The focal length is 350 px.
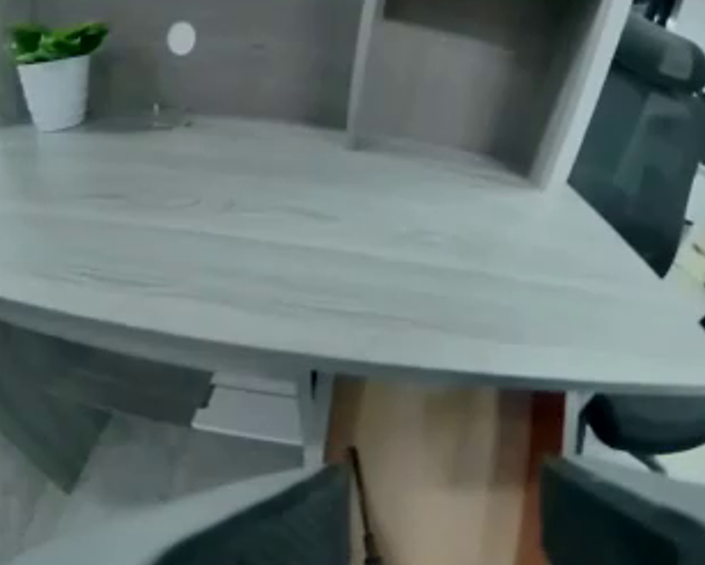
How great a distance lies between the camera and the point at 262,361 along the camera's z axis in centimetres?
16.4

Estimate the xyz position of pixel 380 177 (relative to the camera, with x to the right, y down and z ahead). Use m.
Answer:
(0.027, -0.111, 0.361)

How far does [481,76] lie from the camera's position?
1.452 feet

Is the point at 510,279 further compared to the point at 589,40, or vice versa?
the point at 589,40

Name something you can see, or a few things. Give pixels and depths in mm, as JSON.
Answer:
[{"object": "screwdriver", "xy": [363, 540], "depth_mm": 244}]

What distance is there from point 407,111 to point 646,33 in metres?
0.687

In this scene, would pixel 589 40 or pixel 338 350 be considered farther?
pixel 589 40

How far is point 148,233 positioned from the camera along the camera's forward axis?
236 mm

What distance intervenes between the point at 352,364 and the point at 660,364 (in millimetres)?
193

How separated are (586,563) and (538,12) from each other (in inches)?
23.17

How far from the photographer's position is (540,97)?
42.5cm

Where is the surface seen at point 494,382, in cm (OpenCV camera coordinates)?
(6.9, 5.0, 15.7)

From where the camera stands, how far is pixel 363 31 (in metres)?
0.340

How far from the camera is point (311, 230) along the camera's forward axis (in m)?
0.255

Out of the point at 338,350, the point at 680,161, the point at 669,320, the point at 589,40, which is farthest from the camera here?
the point at 680,161

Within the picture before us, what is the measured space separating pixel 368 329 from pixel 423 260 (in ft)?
0.267

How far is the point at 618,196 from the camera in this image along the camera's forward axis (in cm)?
68.0

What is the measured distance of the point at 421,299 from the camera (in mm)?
200
